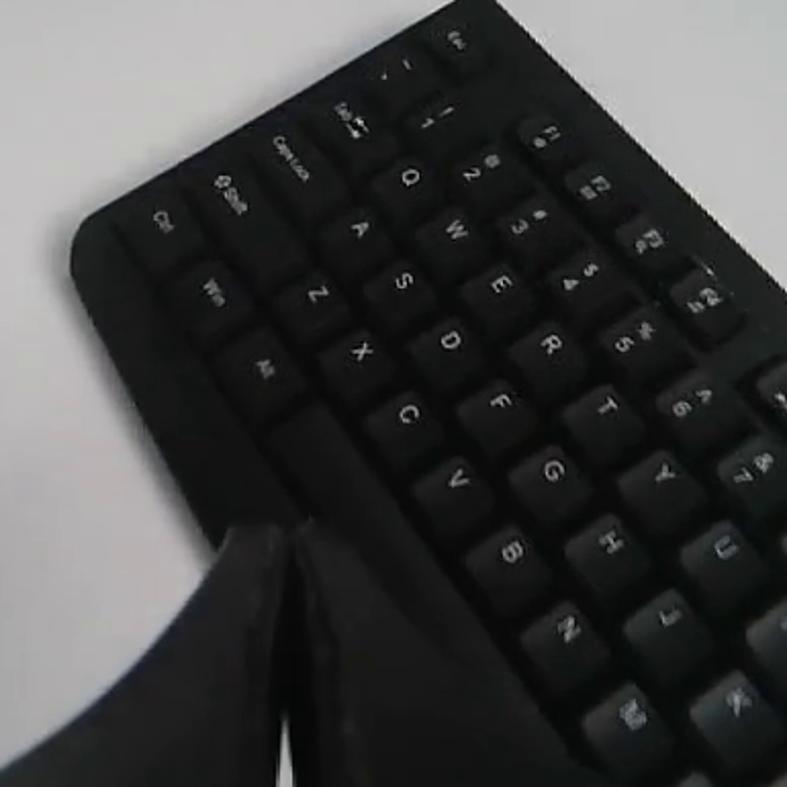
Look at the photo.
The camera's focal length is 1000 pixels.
Approach-axis distance from fingertips to the keyboard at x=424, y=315, please. In cm, please. Digits only.
Answer: 13
Distance and direction, both horizontal and vertical, from the gripper's aim to the keyboard? In cm, please. Digits only. Use signs: + is right and up.
Answer: +4, +0
